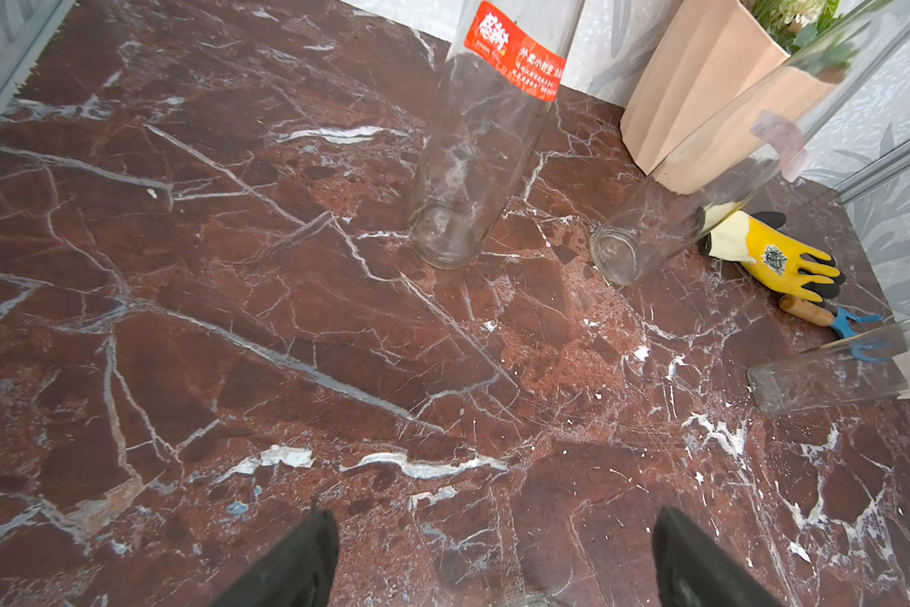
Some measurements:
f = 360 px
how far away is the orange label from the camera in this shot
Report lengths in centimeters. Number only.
18.4
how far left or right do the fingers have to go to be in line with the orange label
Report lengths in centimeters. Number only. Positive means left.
-2.0
